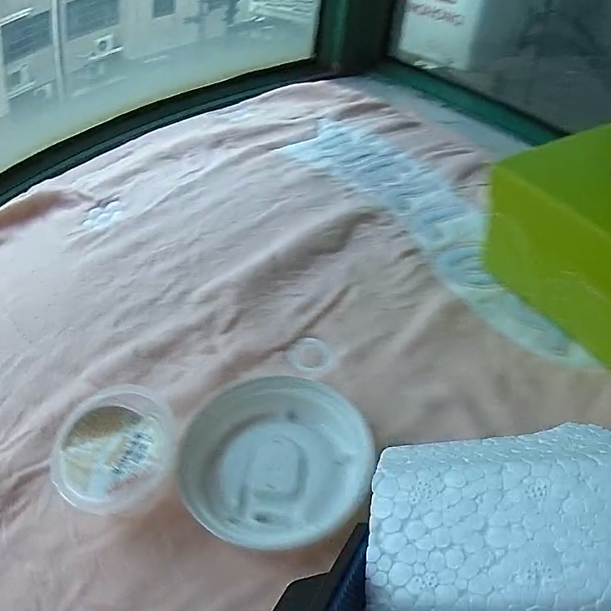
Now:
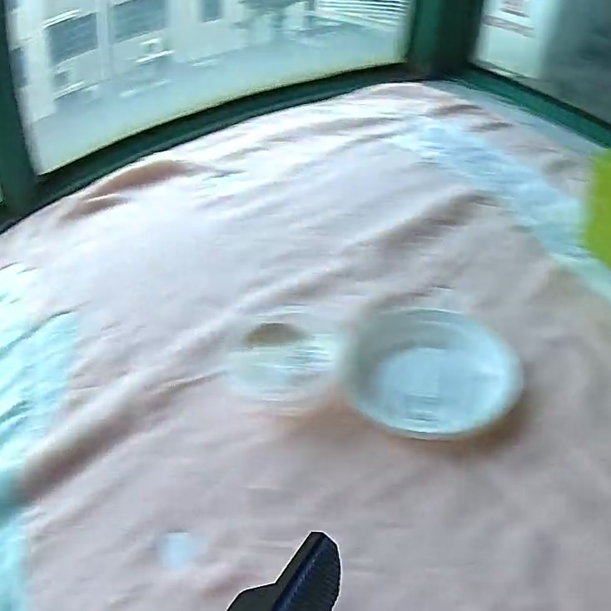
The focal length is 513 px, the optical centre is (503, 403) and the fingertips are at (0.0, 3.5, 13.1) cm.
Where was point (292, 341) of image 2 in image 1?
[119, 431]
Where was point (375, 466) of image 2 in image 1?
[215, 578]
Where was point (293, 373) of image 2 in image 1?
[115, 473]
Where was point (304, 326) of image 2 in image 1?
[136, 409]
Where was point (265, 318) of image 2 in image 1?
[98, 400]
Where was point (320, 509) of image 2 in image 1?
out of view
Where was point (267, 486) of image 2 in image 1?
[107, 601]
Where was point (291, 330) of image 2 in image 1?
[122, 415]
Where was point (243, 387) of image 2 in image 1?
[69, 490]
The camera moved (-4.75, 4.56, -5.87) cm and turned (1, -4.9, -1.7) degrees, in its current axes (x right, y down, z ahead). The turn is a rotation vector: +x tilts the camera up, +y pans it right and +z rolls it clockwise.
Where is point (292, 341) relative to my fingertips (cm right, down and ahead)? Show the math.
Match in image 1: (119, 431)
Lens distortion: too large to triangulate
Estimated depth ≈ 27.1 cm
Right of the camera ≈ -11.9 cm
Down from the camera ≈ -3.5 cm
Offset = (right, down, depth) − fingertips = (-11.9, -3.5, 27.1) − (0.0, 3.5, 13.1) = (-11.9, -7.0, 14.0) cm
Would the fingertips close on that exact spot? no
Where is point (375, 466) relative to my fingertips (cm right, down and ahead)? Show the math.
Match in image 1: (215, 578)
Lens distortion: too large to triangulate
Estimated depth ≈ 26.2 cm
Right of the camera ≈ -6.7 cm
Down from the camera ≈ 3.3 cm
Offset = (right, down, depth) − fingertips = (-6.7, 3.3, 26.2) − (0.0, 3.5, 13.1) = (-6.7, -0.2, 13.1) cm
Would the fingertips close on that exact spot? no
